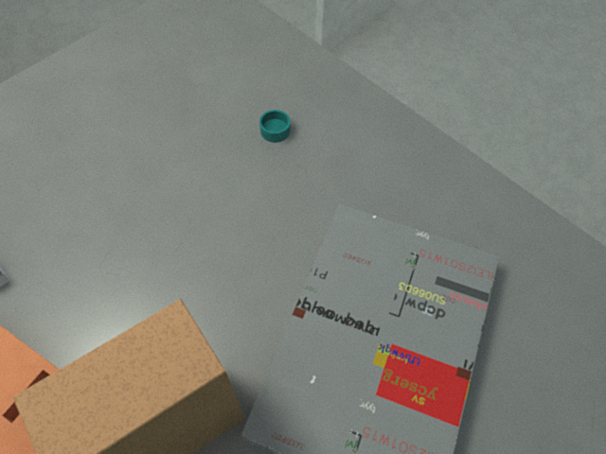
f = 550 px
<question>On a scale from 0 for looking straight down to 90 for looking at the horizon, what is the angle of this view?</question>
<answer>30°</answer>
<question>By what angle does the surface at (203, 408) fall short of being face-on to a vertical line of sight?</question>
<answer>90°</answer>
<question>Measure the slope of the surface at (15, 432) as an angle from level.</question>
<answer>0°</answer>
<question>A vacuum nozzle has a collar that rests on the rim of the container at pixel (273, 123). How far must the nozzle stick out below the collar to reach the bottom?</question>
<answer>0.5 in</answer>
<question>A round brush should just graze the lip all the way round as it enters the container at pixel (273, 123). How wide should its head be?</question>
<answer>1.1 in</answer>
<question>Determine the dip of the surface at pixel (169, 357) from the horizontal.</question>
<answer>0°</answer>
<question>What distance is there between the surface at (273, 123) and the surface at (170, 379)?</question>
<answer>13.6 in</answer>
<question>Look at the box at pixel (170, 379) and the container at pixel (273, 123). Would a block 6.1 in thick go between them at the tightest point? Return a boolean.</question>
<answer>True</answer>
